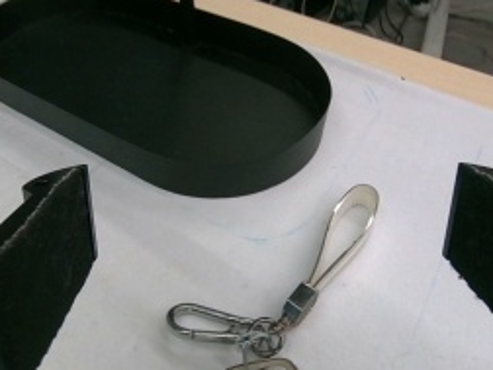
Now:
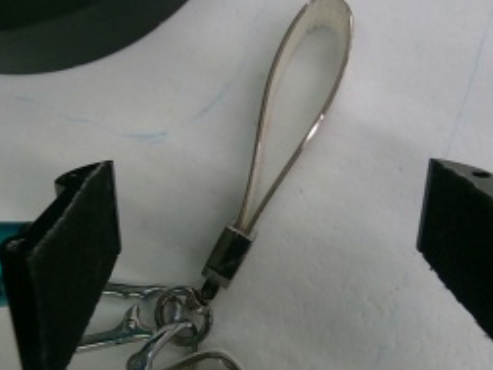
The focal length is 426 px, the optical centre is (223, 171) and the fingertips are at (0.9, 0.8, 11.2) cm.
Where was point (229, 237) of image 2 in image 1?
[302, 288]
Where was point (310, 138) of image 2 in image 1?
[353, 249]
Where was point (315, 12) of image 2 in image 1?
[358, 193]
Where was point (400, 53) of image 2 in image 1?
[405, 225]
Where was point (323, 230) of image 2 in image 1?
[357, 310]
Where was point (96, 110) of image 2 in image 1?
[228, 221]
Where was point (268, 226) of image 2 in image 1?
[323, 300]
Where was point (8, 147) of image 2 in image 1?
[172, 230]
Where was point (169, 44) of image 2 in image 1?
[273, 197]
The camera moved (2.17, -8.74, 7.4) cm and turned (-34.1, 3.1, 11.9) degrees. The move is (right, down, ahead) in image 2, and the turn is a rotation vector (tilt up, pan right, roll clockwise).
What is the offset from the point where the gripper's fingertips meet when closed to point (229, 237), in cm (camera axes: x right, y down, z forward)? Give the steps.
Match in image 1: (302, 288)
Lens distortion: small
With the camera's turn undone = (302, 288) rotated by (34.1, -3.1, -11.9) degrees = (275, 11)
Parallax in y = 11 - 237 = -226 px
Pixels from centre = 11 - 171 = -160 px
Depth = (focal length · move down - pixels from centre · move ahead) / parallax = (426 · (-8.74) - (-160) · 7.4) / (-226) = (-3723.24 - (-1184)) / (-226) = -2539.24 / (-226) = 11.2 cm
Right of the camera = (x - centre x) · depth / focal length = (229 - 223) · 11.2 / 426 = 0.2 cm
Down from the camera = (y - centre y) · depth / focal length = (237 - 171) · 11.2 / 426 = 1.7 cm
From the fingertips = (right, down, depth) - fingertips = (0.2, 1.7, 11.2) - (0.9, 0.8, 11.2) = (-0.7, 0.9, 0.0) cm
Between the fingers? yes
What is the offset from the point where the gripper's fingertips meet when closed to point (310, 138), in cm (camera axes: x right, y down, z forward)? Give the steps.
Match in image 1: (353, 249)
Lens distortion: small
With the camera's turn undone = (353, 249) rotated by (34.1, -3.1, -11.9) degrees = (324, -43)
Parallax in y = -43 - 138 = -181 px
Pixels from centre = -43 - 171 = -214 px
Depth = (focal length · move down - pixels from centre · move ahead) / parallax = (426 · (-8.74) - (-214) · 7.4) / (-181) = (-3723.24 - (-1583.6)) / (-181) = -2139.64 / (-181) = 11.8 cm
Right of the camera = (x - centre x) · depth / focal length = (310 - 223) · 11.8 / 426 = 2.4 cm
Down from the camera = (y - centre y) · depth / focal length = (138 - 171) · 11.8 / 426 = -0.9 cm
From the fingertips = (right, down, depth) - fingertips = (2.4, -0.9, 11.8) - (0.9, 0.8, 11.2) = (1.5, -1.7, 0.6) cm
Between the fingers? maybe
